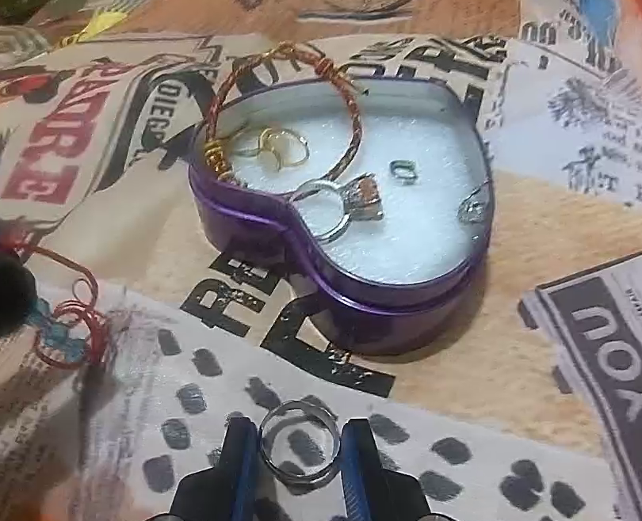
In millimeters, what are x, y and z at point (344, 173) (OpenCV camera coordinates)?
(8, -28, 157)

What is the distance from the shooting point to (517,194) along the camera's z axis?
180 millimetres

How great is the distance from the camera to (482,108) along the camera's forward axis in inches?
8.22

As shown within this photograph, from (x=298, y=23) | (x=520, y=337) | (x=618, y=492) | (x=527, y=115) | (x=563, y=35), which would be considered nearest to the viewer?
(x=618, y=492)

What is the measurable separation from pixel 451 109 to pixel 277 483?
0.137 meters

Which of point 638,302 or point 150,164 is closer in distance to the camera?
point 638,302

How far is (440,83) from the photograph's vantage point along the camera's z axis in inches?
6.92

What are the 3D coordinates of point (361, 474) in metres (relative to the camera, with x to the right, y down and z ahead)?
(0.009, 0.042, 0.090)

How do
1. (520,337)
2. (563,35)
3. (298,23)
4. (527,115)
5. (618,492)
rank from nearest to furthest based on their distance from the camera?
(618,492) < (520,337) < (527,115) < (563,35) < (298,23)

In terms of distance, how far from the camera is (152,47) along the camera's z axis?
0.409m

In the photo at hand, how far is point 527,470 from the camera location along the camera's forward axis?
11.4cm

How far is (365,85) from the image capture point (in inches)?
7.02

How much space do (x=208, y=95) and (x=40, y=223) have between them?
0.118m

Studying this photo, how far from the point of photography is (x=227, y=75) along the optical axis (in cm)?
27.0

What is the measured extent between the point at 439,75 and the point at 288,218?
0.425 ft

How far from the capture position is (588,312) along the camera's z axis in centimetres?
14.6

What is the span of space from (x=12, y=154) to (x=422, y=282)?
0.232 meters

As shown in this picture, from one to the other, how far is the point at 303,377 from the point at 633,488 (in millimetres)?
103

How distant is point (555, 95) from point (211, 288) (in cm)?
18.3

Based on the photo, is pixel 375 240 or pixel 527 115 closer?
pixel 375 240

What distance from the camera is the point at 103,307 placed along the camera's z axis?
0.147m

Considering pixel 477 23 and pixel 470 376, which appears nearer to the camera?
pixel 470 376

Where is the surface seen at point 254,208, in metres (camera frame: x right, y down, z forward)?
(-0.020, -0.015, 0.143)
